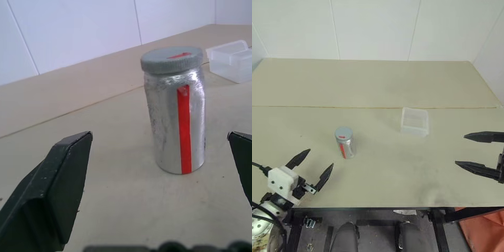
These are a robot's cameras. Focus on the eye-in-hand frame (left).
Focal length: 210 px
The distance of the jar at 177,121 from the surface at 200,163 is about 0.052 m.
Straight-line distance, the surface at 40,44 to the surface at 154,211: 0.679 m.
The distance from the camera to the surface at 241,141 is 0.088 m.
